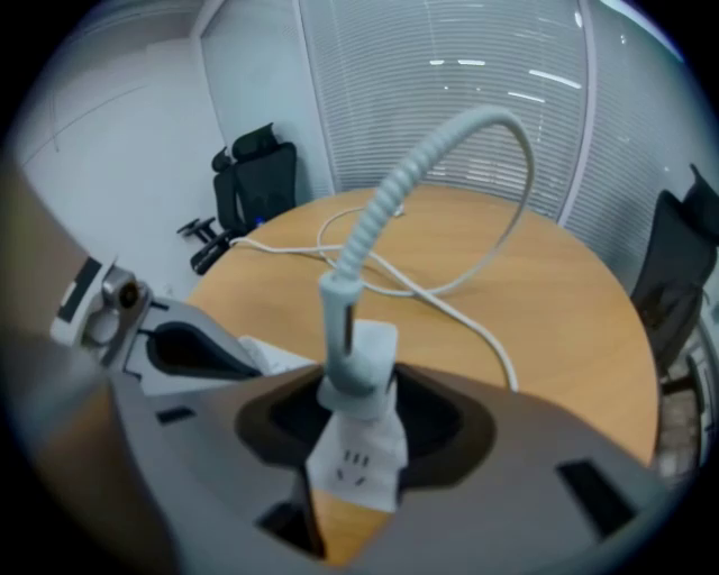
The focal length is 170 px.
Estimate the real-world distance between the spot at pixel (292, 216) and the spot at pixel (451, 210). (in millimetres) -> Somewhere around 474 millimetres.
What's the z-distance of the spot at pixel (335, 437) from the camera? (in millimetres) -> Somewhere near 92 millimetres.
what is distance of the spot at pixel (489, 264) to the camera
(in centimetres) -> About 23 centimetres from the camera.
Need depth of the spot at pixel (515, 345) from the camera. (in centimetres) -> Around 14 centimetres.
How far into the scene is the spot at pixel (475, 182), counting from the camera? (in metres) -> Somewhere near 0.52 metres.
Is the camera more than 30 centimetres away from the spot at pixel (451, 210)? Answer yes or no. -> Yes.
